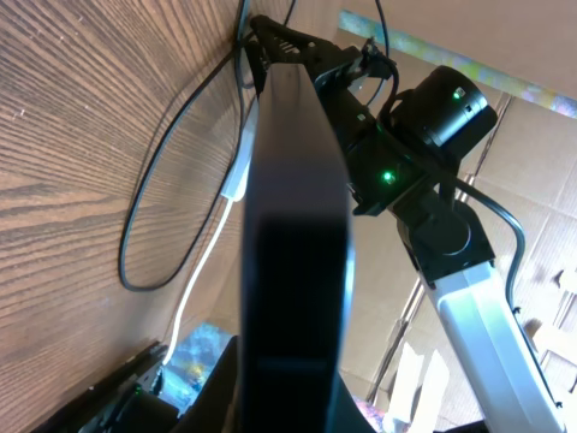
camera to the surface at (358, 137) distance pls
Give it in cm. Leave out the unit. 33.7
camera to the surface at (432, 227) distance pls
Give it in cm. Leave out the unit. 32.6
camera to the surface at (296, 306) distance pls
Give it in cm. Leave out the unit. 4.9
